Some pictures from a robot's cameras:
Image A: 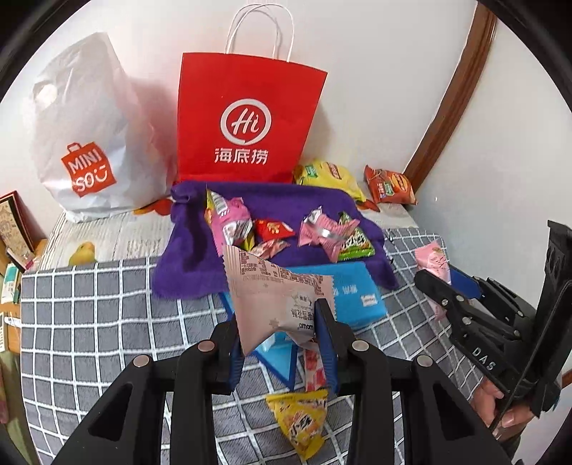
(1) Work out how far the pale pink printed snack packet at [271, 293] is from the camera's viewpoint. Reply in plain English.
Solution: Close to 0.099 meters.
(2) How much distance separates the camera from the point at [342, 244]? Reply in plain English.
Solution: It's roughly 0.361 meters from the lens.
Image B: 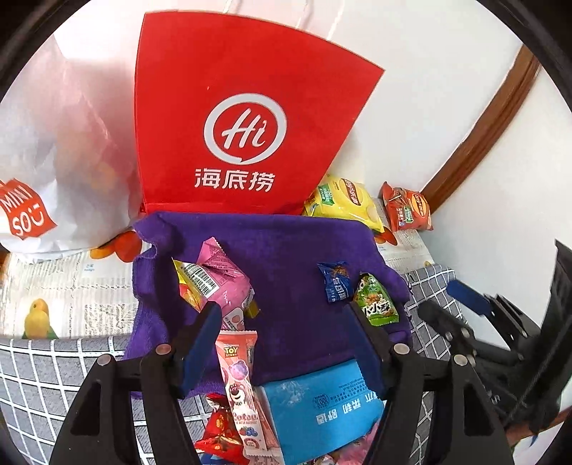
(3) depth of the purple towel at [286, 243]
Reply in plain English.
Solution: Maybe 0.321 meters.
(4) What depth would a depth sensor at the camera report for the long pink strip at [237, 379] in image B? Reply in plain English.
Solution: Somewhere near 0.153 meters.
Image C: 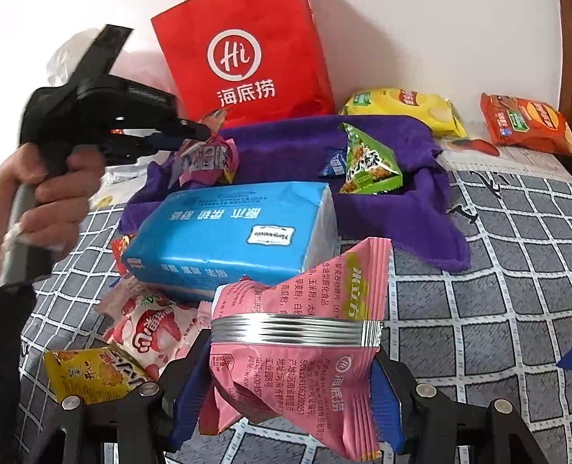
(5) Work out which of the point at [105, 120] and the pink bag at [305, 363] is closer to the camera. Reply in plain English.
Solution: Should be the pink bag at [305, 363].
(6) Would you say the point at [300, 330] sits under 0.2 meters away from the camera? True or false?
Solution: True.
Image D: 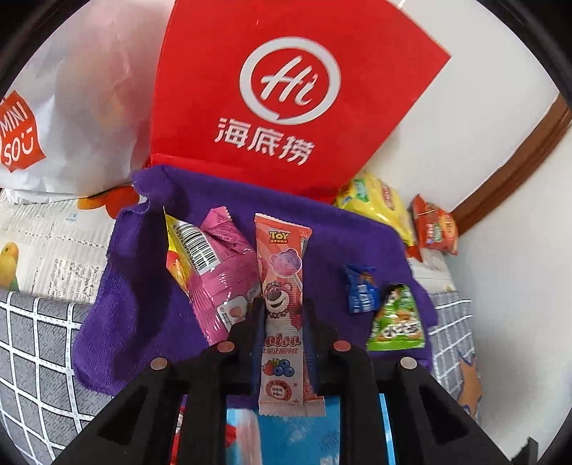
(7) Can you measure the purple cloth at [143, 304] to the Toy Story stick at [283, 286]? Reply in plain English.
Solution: I get 0.101 meters.
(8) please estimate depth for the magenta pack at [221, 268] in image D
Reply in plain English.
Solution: Looks like 0.131 meters.
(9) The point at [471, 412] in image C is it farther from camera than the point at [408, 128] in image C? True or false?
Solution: False.
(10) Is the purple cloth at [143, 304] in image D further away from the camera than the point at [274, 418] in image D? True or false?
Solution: True.
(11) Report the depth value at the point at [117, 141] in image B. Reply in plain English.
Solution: I'd estimate 0.190 meters.
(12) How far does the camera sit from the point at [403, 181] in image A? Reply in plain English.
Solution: Estimated at 0.590 meters.
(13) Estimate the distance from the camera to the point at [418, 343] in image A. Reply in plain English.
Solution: Roughly 0.292 meters.
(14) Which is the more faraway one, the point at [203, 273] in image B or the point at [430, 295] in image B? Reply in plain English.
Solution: Probably the point at [430, 295] in image B.
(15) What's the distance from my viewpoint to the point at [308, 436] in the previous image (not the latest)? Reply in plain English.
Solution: Around 0.122 meters.
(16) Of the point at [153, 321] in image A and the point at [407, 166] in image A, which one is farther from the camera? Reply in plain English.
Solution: The point at [407, 166] in image A is more distant.
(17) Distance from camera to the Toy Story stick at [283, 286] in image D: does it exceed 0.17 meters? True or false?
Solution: False.
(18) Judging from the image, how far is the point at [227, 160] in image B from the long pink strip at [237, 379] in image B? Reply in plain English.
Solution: approx 0.215 meters
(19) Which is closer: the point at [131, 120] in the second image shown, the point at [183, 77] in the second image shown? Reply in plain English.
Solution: That's the point at [183, 77] in the second image shown.
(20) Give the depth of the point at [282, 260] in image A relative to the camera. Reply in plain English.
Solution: 0.337 meters from the camera.
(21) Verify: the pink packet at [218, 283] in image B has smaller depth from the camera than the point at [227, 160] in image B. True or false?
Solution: True.
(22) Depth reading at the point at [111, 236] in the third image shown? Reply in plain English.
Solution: Looks like 0.329 meters.
